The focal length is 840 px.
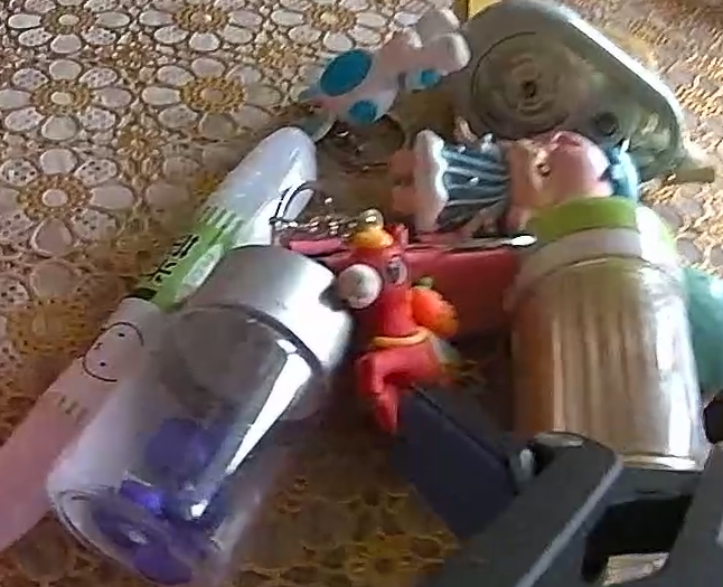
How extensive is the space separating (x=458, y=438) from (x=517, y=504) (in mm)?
31

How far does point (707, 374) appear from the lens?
212 millimetres

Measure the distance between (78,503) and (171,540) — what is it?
19 millimetres

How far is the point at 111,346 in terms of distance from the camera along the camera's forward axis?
177mm

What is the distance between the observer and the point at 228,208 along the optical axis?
0.681 ft

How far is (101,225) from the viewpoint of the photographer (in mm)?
223

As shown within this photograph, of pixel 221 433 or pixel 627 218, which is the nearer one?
pixel 221 433

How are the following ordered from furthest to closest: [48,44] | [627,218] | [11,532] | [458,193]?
1. [48,44]
2. [458,193]
3. [627,218]
4. [11,532]

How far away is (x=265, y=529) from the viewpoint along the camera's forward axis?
0.180 meters

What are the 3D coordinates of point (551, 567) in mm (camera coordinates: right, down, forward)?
(20, 27, 79)

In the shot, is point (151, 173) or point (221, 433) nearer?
point (221, 433)

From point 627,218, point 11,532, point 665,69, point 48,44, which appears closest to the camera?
point 11,532

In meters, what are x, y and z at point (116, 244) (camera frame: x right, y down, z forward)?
(-0.066, -0.013, 0.220)

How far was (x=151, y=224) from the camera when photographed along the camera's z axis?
22.7 centimetres

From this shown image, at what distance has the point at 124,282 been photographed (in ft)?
0.698

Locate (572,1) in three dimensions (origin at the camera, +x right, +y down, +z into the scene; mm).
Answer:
(98, -125, 350)

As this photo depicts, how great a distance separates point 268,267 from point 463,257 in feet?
0.170

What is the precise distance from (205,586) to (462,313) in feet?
0.290

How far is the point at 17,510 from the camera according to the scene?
6.34 inches

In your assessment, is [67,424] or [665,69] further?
[665,69]

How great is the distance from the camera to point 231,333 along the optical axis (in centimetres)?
16.9

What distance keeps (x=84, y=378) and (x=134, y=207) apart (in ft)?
0.236

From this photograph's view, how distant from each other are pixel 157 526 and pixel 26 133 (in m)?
0.144
